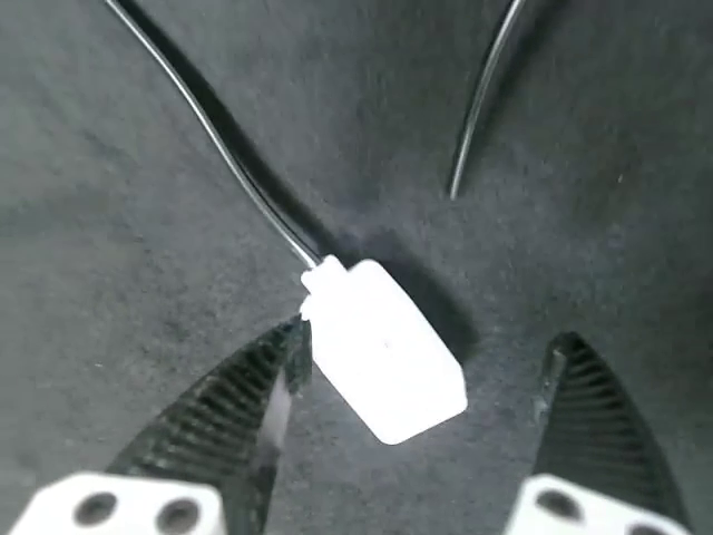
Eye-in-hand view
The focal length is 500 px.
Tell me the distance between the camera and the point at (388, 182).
approximately 5.7 in

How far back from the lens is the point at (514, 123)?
approximately 5.3 in

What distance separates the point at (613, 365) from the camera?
approximately 6.4 in

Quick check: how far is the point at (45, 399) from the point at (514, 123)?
approximately 7.4 in

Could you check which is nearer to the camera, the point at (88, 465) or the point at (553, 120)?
the point at (553, 120)

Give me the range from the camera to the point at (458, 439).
approximately 7.1 in

